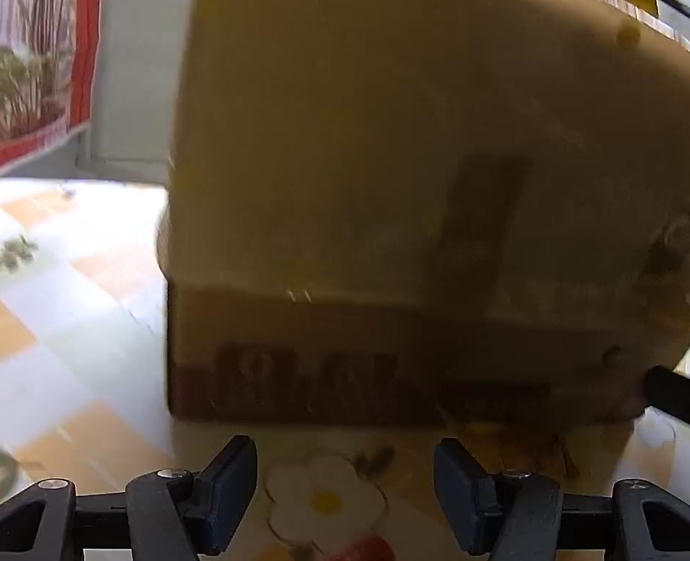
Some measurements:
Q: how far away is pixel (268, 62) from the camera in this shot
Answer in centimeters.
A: Approximately 12.4 cm.
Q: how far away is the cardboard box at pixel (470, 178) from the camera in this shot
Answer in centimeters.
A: Approximately 15.2 cm.
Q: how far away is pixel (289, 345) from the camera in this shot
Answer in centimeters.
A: Approximately 18.0 cm.
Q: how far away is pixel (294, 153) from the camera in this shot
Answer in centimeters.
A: Approximately 13.9 cm.
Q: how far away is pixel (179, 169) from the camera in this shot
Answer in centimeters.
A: Approximately 13.6 cm.
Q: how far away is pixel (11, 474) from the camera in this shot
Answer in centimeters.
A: Approximately 15.6 cm.
